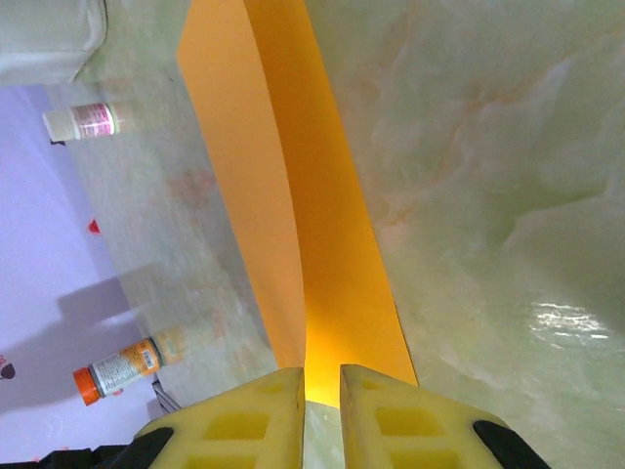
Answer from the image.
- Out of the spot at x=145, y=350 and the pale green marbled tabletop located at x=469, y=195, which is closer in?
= pale green marbled tabletop located at x=469, y=195
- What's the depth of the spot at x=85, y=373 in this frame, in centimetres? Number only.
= 52.1
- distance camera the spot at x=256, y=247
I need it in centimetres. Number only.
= 20.7
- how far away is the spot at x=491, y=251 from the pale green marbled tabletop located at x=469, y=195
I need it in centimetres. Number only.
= 1.6
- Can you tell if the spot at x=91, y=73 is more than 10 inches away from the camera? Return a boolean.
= true
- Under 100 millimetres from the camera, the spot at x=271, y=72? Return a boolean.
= false
